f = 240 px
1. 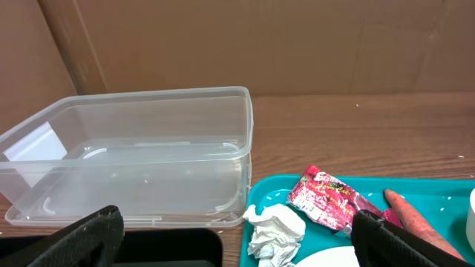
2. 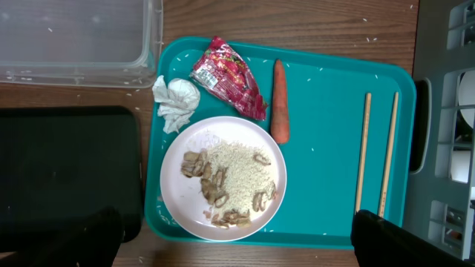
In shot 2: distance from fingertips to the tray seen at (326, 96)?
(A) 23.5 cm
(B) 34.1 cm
(B)
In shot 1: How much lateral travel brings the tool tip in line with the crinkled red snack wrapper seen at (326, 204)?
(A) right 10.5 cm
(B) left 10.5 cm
(A)
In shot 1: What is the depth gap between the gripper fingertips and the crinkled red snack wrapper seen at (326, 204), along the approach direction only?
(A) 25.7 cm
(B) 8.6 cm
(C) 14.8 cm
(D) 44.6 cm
(C)
